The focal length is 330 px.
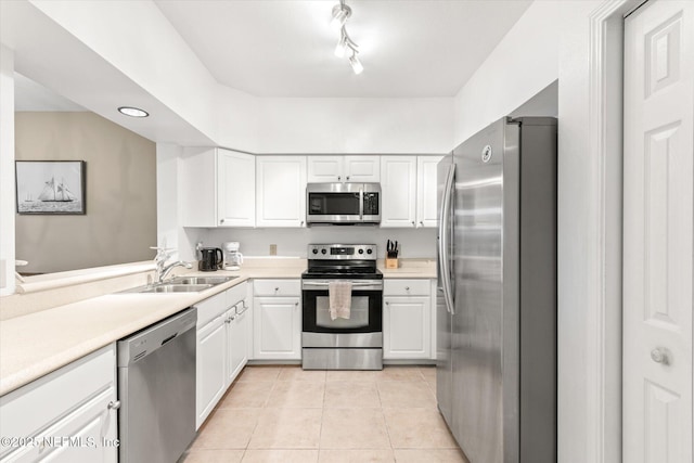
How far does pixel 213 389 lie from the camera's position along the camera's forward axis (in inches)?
85.6

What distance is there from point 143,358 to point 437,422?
6.08 ft

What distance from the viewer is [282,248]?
365 cm

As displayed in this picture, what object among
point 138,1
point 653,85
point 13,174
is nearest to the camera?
point 653,85

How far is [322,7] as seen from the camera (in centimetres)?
198

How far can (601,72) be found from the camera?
1.25 m

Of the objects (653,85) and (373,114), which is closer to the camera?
(653,85)

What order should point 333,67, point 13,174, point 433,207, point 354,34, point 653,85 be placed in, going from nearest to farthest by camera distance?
point 653,85, point 13,174, point 354,34, point 333,67, point 433,207

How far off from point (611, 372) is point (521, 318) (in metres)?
0.34

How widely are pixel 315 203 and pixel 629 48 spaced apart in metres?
2.53

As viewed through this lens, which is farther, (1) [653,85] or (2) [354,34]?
(2) [354,34]

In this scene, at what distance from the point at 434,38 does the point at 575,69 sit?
47.0 inches

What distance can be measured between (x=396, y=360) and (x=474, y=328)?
66.6 inches

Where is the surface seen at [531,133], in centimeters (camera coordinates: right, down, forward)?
(80, -42, 141)

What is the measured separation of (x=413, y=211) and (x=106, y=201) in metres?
3.16

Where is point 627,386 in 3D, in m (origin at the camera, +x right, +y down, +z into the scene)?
(1.03, 0.57, 1.20)

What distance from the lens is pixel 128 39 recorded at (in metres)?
1.66

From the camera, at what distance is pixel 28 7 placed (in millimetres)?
1154

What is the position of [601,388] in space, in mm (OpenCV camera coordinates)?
(954, 590, 1224)

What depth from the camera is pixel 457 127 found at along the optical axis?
3.31 meters

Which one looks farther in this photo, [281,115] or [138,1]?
[281,115]

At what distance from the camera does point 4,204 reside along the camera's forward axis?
138cm

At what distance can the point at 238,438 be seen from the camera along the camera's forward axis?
6.64ft
